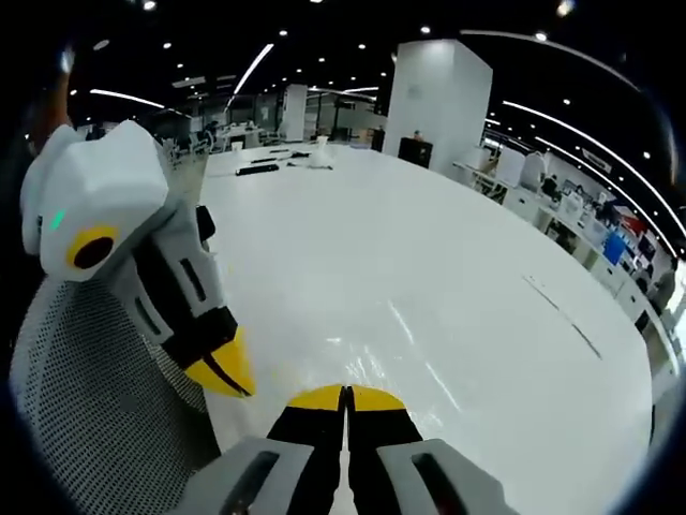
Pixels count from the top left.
Prompt: Which is at less depth: the broad white table seen at 429,247 or the white pillar seen at 434,96?
Options: the white pillar | the broad white table
Response: the broad white table

Prompt: camera distance: the point at 450,176 less than the point at 512,415?
Options: No | Yes
Response: No

Prompt: Measured from the camera, is the point at 170,239 farther than the point at 468,280?
Options: No | Yes
Response: No

Prompt: The white pillar seen at 434,96 and the broad white table seen at 429,247: distance?
Options: 178.2 cm | 250.4 cm
Response: 250.4 cm

Prompt: What's the camera's distance to the point at 440,287?
Options: 20.8 cm | 32.7 cm
Response: 32.7 cm

Prompt: Between the point at 534,232 and the point at 283,108, which is nearer the lens?
Options: the point at 534,232 | the point at 283,108
Response: the point at 534,232

Prompt: Can you measure the point at 468,280 to the point at 283,108?
Options: 2218.9 cm | 1137.8 cm | 4327.4 cm | 583.4 cm
Response: 583.4 cm

